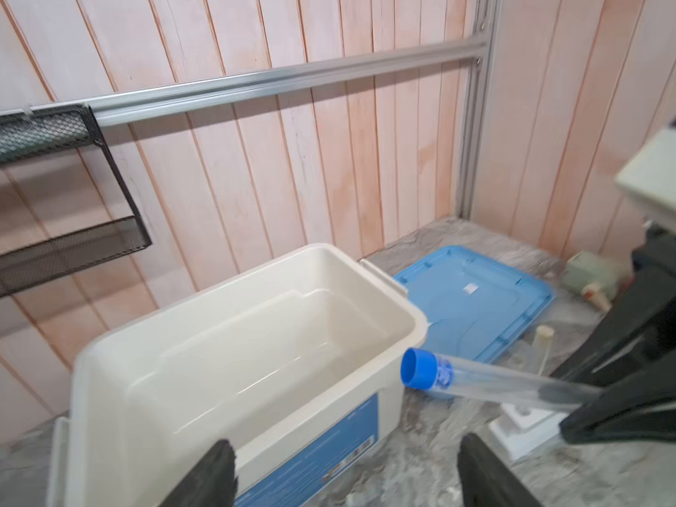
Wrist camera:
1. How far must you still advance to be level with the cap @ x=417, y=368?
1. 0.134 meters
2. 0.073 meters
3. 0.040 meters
3
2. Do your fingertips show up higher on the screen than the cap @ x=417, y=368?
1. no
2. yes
1
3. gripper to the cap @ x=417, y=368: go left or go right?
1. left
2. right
2
